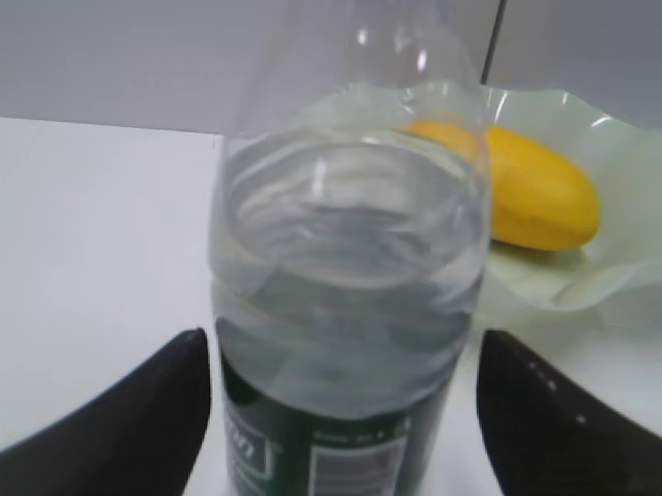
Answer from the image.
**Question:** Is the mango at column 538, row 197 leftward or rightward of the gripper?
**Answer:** I'd say right.

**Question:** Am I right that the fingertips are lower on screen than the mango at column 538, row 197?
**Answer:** Yes.

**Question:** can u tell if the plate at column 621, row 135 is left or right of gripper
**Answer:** It's right for the plate at column 621, row 135.

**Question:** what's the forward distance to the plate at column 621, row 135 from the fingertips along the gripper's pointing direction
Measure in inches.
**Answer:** Roughly 7.9 in ahead of the tips.

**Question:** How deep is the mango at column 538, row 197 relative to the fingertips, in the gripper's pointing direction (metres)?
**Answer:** Around 0.142 m forward.

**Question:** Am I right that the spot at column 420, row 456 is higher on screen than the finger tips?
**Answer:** No.

